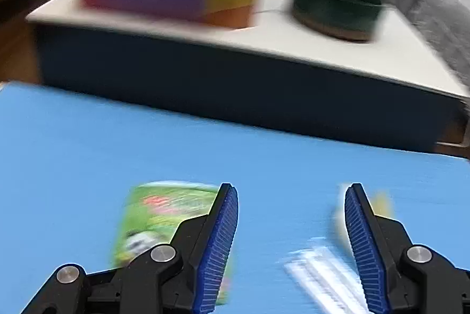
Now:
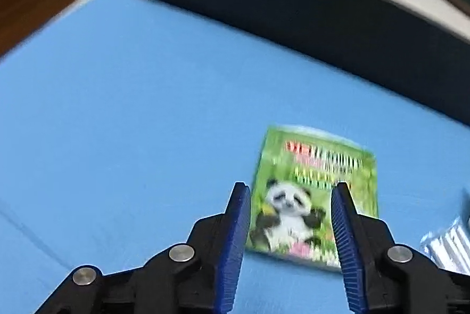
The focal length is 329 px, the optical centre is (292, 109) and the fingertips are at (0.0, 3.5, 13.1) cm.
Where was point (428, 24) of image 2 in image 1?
[268, 59]
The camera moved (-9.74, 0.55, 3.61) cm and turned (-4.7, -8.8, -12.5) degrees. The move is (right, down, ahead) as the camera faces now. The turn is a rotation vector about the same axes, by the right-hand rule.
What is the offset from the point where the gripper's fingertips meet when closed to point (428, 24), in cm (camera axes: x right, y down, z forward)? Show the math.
Same point in image 1: (268, 59)
Lens distortion: too large to triangulate
Depth by eye ≈ 31.3 cm
Right of the camera ≈ 14.1 cm
Down from the camera ≈ -8.8 cm
Offset = (right, down, depth) - fingertips = (14.1, -8.8, 31.3) - (0.0, 3.5, 13.1) = (14.1, -12.3, 18.2) cm
If I closed now, would that point be between the fingertips? no
